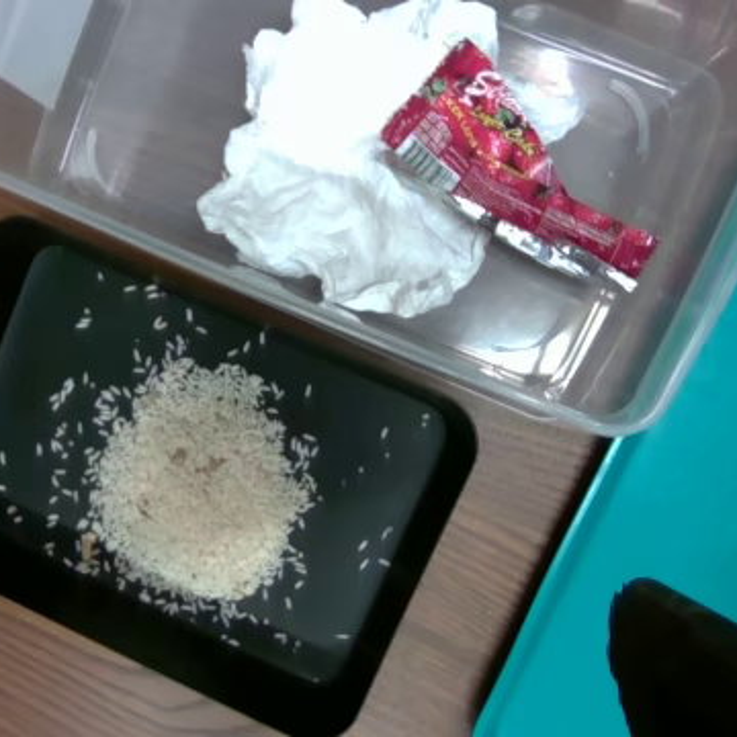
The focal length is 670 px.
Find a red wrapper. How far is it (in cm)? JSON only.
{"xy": [461, 136], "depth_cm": 31.3}
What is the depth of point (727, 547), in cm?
33.7
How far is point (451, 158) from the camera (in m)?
0.316
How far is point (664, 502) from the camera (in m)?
0.340
